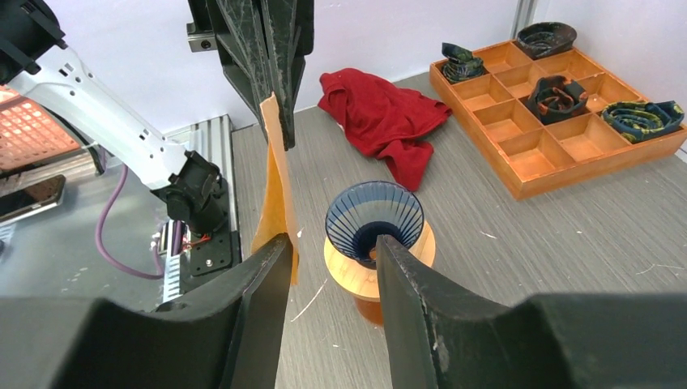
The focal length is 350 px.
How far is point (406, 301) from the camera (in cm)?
8.4
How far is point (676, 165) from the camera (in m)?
0.530
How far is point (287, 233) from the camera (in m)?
0.143
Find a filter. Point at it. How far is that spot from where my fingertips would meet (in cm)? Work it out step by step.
Where the fingertips would meet: at (332, 241), depth ≈ 14.9 cm
Filter: at (375, 210), depth ≈ 38.4 cm
Forward = object depth − fingertip depth = 38.4 − 14.9 = 23.5 cm
Right of the fingertips ≈ 4.3 cm
Down from the fingertips ≈ -0.5 cm
Straight-line distance = √(forward² + right² + down²) = √(23.5² + 4.3² + (-0.5)²) = 23.9 cm
